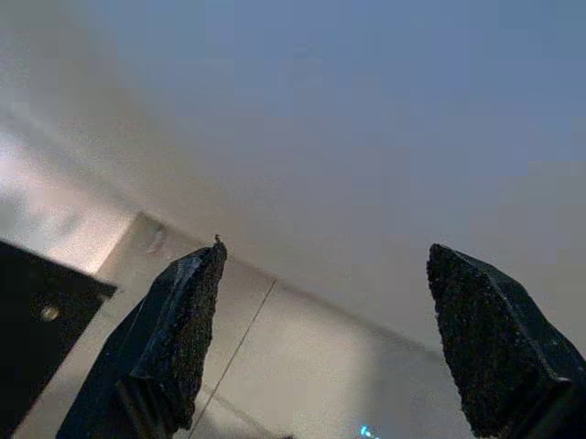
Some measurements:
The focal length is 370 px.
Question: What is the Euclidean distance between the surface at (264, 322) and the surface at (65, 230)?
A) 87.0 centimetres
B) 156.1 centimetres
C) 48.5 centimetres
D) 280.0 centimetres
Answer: C) 48.5 centimetres

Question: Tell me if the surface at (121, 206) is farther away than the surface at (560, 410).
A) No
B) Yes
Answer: B) Yes

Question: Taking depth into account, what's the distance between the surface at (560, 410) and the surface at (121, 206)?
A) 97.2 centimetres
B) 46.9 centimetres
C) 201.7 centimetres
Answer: A) 97.2 centimetres

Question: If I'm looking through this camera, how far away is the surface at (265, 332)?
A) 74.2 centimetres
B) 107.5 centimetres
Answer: A) 74.2 centimetres

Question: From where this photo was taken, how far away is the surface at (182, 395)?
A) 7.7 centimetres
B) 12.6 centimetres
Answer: A) 7.7 centimetres

